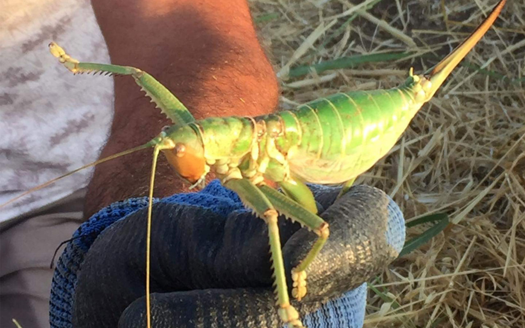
How far into the scene is the blue knitted glove, counting from the camera? Report lengths in inches. Number only.
10.9
